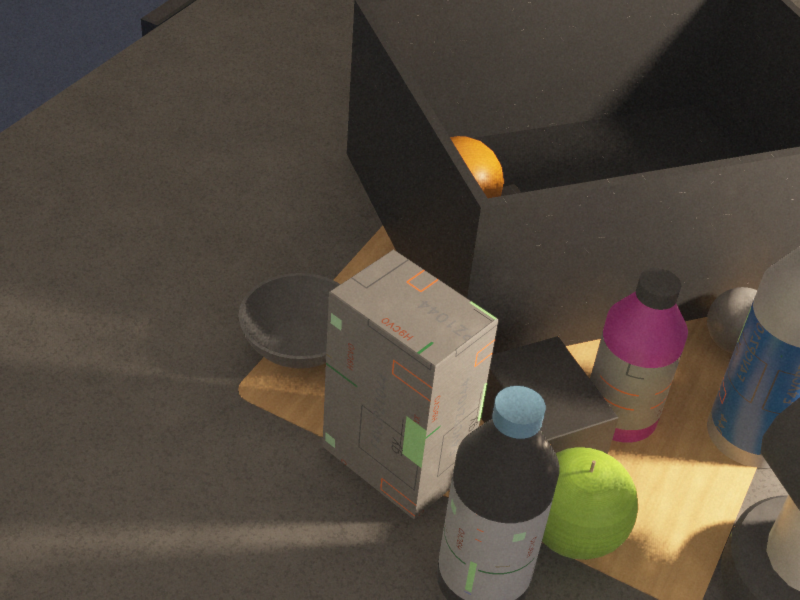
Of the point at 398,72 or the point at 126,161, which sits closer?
the point at 398,72

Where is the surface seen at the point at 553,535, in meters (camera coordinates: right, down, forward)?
(0.104, 0.160, 0.803)

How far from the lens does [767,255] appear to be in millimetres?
998

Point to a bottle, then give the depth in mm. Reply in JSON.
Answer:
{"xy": [641, 354], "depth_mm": 852}

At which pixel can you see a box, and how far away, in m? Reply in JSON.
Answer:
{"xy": [403, 379], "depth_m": 0.771}

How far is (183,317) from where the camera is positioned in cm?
98.4

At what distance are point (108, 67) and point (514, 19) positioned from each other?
43.7cm

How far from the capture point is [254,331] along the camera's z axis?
95.6cm

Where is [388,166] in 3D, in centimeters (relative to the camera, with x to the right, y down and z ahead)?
(-1.0, -11.8, 103.8)

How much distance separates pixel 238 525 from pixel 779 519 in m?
0.374

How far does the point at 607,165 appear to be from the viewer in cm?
117.4

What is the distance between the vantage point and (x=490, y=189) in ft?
3.323

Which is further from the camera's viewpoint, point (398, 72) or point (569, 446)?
point (398, 72)

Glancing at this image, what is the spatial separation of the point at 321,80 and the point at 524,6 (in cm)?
25.5

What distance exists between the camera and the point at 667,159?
46.81 inches

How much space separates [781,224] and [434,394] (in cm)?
38.4

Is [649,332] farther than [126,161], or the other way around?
[126,161]

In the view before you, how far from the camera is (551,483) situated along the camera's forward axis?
0.722 meters

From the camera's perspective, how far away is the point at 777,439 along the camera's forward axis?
29.81 inches
